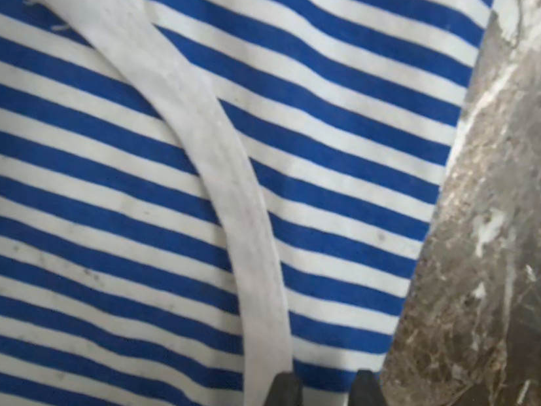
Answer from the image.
Operator: Give the depth of pixel x=474, y=100 relative to the camera.
(A) 23.5 cm
(B) 10.8 cm
Robot: (B)
Operator: Check the photo: how much farther is pixel x=142, y=405 than the white binding at x=191, y=118?
(A) 2.3 cm
(B) 4.3 cm
(C) 15.4 cm
(D) 8.2 cm
Robot: (A)
Operator: How far does the camera sit from pixel x=16, y=301?
(A) 6.3 cm
(B) 3.4 cm
(C) 11.8 cm
(D) 22.2 cm
Robot: (C)
Operator: depth of pixel x=0, y=85
(A) 16.6 cm
(B) 26.3 cm
(C) 6.6 cm
(D) 10.5 cm
Robot: (D)
Operator: Estimate the camera's range to pixel x=471, y=285.
(A) 6.4 cm
(B) 12.1 cm
Robot: (B)
Operator: Give me the depth of pixel x=184, y=104.
(A) 5.2 cm
(B) 10.1 cm
Robot: (B)
Operator: How distant is pixel x=471, y=285 from the white binding at x=191, y=118?
(A) 8.7 cm
(B) 18.2 cm
Robot: (A)
Operator: How much distance separates the camera from pixel x=48, y=277?
(A) 6.9 cm
(B) 11.6 cm
(C) 19.7 cm
(D) 33.3 cm
Robot: (B)
